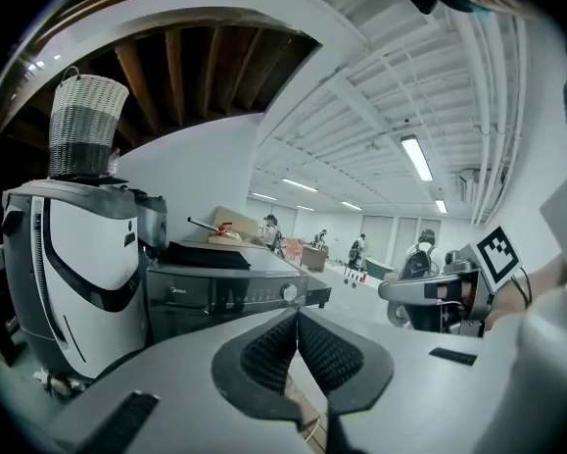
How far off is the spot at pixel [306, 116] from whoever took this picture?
1.83 m
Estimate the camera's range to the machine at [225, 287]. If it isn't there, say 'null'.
0.44 m
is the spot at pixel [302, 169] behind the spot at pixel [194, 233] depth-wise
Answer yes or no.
yes
